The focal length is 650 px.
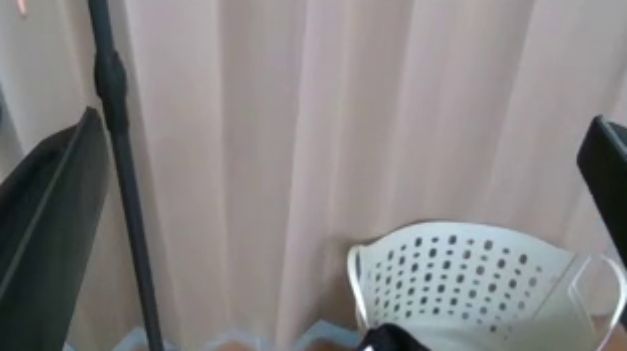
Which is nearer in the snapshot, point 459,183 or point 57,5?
point 57,5

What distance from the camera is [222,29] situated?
0.927 m

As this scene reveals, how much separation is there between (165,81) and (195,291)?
0.499 m

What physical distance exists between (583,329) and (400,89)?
568mm

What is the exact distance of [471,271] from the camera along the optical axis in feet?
4.464

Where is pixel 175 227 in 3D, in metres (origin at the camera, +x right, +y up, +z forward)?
(-0.236, -0.090, 1.119)

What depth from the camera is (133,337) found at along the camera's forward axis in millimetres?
1390

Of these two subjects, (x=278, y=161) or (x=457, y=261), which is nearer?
(x=278, y=161)

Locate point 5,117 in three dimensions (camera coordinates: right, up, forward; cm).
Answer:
(-44.8, 8.5, 93.0)

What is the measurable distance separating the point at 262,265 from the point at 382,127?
1.241 feet

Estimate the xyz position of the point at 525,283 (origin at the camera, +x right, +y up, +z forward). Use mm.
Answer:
(428, -218, 1321)

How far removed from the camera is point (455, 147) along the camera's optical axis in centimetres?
113.7

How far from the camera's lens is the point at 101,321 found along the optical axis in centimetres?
128.6

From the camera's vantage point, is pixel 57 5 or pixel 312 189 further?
pixel 312 189

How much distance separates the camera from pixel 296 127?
1005 millimetres

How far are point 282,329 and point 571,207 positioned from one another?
627mm

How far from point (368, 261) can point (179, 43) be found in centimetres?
54.0

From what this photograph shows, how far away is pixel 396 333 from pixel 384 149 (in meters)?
0.301

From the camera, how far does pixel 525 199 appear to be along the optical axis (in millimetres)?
1253

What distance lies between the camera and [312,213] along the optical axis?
3.842 feet

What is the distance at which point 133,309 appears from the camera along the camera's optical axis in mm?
1346
